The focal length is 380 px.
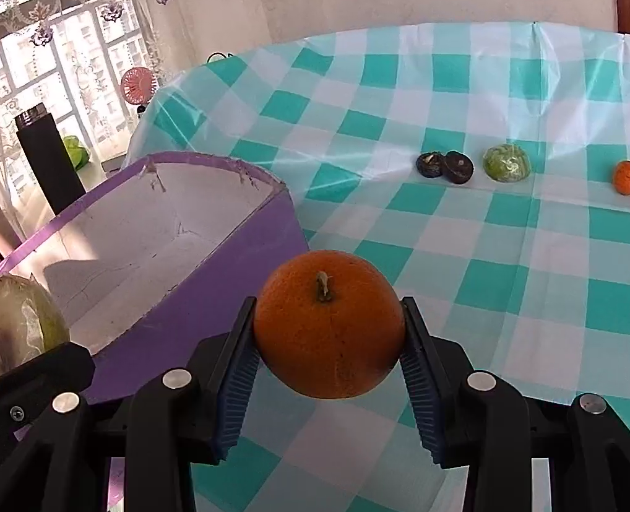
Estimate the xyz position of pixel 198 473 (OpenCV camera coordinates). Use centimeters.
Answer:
(-8.5, 16.0, 23.7)

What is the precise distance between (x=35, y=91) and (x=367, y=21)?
978 millimetres

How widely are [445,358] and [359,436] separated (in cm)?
17.4

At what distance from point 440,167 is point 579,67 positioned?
0.792 feet

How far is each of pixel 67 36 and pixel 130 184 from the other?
32.87 inches

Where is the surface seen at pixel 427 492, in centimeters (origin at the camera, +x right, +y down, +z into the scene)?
(6.6, 14.6, 19.4)

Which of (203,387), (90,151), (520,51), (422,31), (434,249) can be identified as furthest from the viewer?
(90,151)

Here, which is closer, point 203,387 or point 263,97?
point 203,387

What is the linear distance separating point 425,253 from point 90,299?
0.389 metres

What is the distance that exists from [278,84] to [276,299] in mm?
504

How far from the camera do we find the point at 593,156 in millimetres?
372

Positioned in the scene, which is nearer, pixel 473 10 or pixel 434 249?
pixel 434 249

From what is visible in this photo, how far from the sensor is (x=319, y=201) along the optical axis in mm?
473

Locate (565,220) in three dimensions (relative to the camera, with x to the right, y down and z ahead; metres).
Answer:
(0.258, -0.030, 0.331)

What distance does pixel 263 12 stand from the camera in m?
0.785

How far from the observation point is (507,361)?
0.246 metres

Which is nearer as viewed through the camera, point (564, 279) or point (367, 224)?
point (564, 279)

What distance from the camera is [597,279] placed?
10.49 inches

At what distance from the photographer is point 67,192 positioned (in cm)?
49.3

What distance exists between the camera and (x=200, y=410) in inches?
3.00

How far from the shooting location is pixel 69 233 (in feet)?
1.235

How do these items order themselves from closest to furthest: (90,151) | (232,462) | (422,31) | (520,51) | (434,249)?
(232,462), (434,249), (520,51), (422,31), (90,151)

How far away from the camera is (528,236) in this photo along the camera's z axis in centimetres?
33.2
